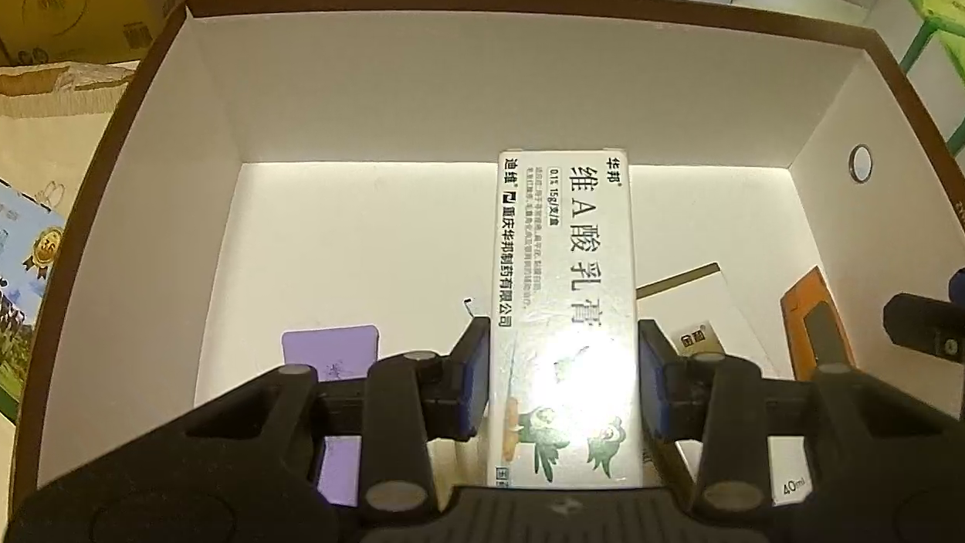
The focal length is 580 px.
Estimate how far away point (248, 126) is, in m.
0.270
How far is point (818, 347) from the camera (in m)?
0.265
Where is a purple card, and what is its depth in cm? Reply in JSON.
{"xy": [329, 354], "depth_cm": 23.9}
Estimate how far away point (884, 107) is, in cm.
26.2
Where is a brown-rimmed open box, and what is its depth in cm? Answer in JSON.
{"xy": [506, 87], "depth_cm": 27.5}
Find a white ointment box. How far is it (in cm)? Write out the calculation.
Position in the image: (564, 257)
Edges: (492, 320), (637, 318)
Size in the image = sqrt((637 - 492)**2 + (320 - 318)**2) = 145 px
Real size ~ 3.7 cm
Depth = focal length * real size / size in the image = 580 * 3.7 / 145 = 14.8 cm
